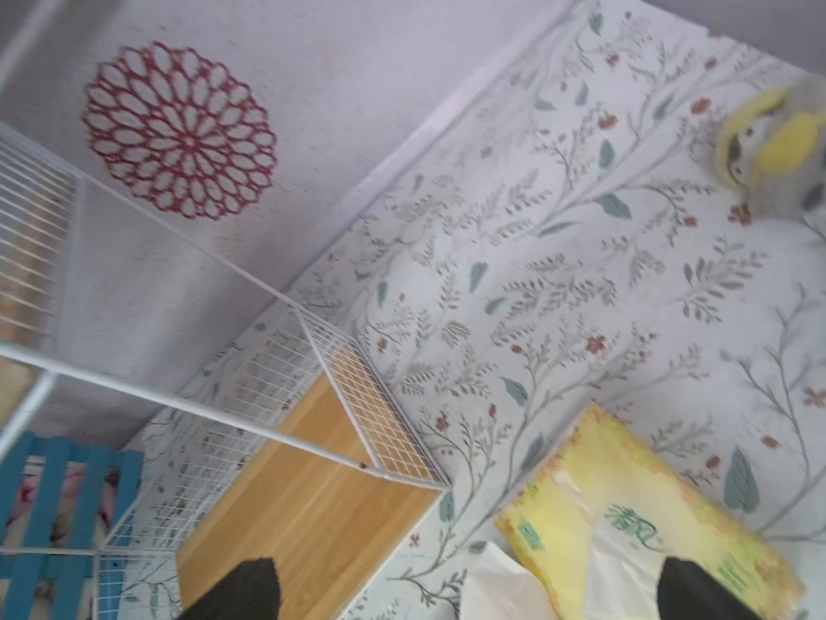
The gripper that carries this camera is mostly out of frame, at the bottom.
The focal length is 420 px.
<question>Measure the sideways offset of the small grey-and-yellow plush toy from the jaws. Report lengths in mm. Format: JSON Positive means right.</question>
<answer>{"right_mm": 180}</answer>
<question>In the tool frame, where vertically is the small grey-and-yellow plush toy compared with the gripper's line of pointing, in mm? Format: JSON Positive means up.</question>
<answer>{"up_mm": 83}</answer>
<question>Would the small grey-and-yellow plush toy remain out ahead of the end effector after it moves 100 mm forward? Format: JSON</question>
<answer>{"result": true}</answer>
